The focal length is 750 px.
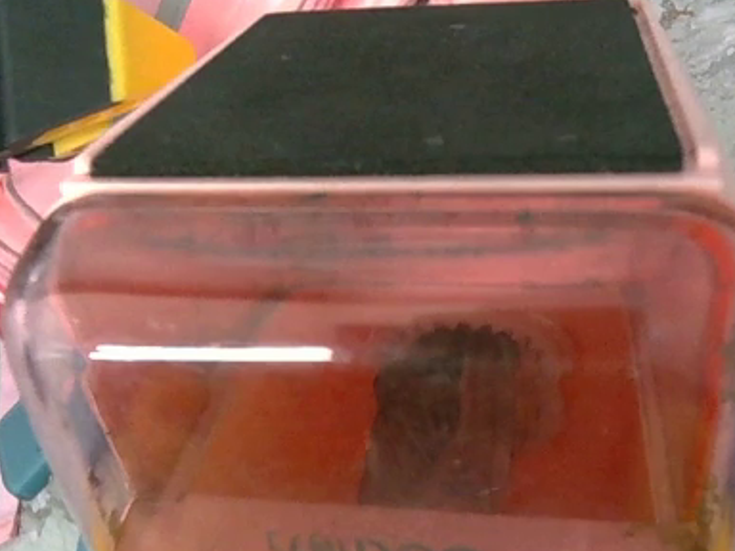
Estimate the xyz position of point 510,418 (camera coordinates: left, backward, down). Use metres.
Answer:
(-0.010, -0.049, 0.010)

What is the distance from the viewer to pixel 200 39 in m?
0.32

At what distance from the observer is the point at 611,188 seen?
5.0cm

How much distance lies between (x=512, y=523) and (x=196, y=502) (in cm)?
2.4

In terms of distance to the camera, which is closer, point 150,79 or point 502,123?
point 502,123

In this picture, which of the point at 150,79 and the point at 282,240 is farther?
the point at 150,79

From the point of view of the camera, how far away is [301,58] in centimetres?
8.3

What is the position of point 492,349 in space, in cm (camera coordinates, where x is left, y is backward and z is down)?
(-0.8, -4.8, 0.5)

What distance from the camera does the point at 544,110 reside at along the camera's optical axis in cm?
6.3

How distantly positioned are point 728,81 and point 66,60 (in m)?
0.22

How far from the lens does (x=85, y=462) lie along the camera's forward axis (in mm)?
58

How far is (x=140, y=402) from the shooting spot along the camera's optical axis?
2.14 inches

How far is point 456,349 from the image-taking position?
0.05 metres

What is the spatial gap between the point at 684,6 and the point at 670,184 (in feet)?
0.84

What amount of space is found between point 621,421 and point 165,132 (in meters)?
0.04

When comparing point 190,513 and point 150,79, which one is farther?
point 150,79

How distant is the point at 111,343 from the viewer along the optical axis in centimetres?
5.3

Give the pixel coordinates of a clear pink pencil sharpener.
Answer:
[412,385]
